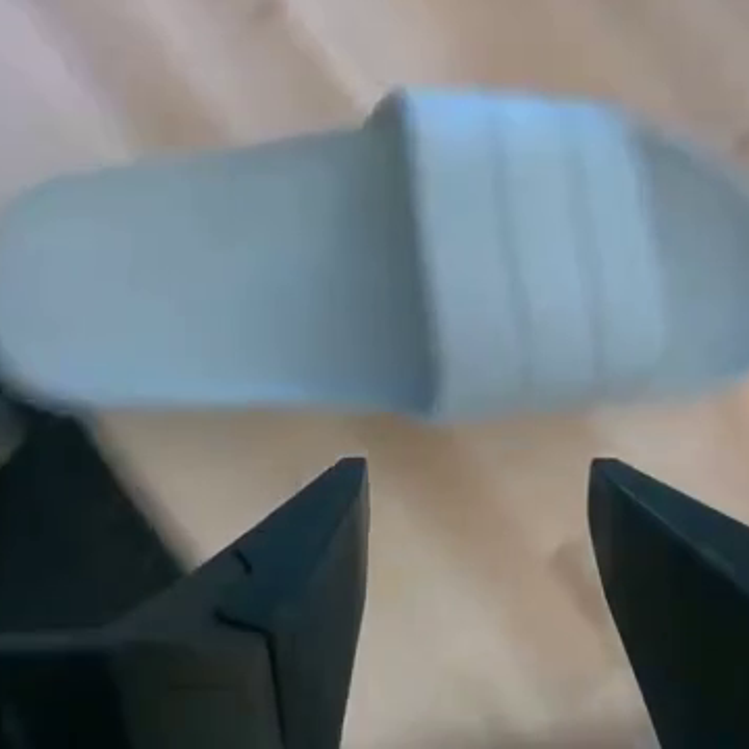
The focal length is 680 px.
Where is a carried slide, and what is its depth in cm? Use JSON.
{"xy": [479, 259], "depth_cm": 17.9}
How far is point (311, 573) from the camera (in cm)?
6.7
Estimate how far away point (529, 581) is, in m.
0.235
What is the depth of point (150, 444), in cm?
22.7
